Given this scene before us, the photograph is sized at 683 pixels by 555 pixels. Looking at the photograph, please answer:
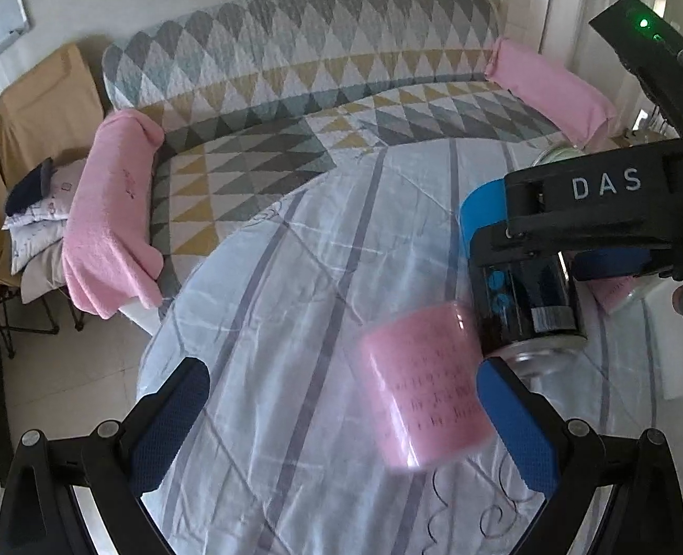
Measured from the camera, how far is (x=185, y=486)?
136 millimetres

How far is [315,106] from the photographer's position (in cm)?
98.6

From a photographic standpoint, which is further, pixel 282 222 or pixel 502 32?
pixel 502 32

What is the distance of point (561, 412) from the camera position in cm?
15.0

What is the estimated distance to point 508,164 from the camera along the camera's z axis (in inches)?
10.58

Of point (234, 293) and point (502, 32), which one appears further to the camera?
point (502, 32)

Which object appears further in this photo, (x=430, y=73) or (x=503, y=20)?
(x=503, y=20)

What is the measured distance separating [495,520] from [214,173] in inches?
35.87

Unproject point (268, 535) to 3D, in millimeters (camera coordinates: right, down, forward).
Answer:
(-38, 134, 124)

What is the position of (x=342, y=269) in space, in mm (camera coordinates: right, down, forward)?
(1, -5, 211)

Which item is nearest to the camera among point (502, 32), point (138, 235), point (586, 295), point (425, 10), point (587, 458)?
point (587, 458)

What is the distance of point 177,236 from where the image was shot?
26.63 inches

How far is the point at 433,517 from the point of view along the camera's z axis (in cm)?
12.8

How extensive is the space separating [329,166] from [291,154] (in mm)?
125

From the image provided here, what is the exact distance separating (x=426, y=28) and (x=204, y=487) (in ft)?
4.47

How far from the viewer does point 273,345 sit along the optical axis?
18.4 centimetres

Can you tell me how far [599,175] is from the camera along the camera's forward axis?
0.07 m

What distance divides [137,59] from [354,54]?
722mm

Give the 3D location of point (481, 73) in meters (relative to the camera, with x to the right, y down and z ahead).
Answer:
(0.611, -0.884, 1.101)

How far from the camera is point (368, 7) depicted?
817 mm

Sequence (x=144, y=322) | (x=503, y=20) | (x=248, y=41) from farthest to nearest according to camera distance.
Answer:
(x=503, y=20), (x=248, y=41), (x=144, y=322)

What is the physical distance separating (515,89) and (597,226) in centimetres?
138.3

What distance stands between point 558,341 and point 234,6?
3.829 feet
